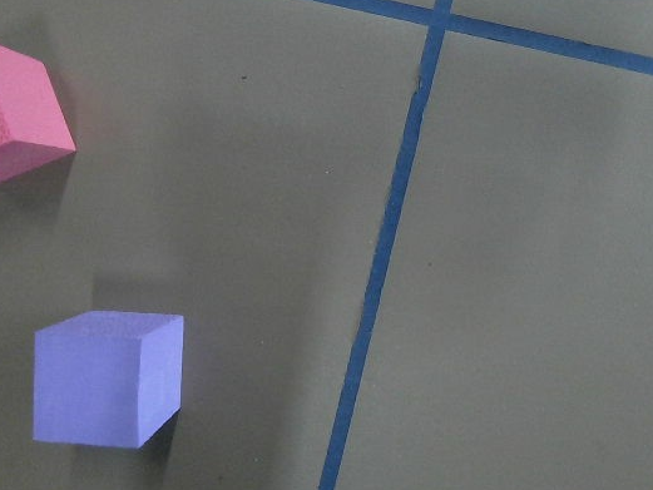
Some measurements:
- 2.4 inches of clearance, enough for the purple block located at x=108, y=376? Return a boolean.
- False
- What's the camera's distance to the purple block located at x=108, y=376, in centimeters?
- 30.3 centimeters.
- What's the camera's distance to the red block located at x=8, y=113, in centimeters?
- 30.9 centimeters.
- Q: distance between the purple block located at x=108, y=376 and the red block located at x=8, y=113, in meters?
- 0.150 meters.
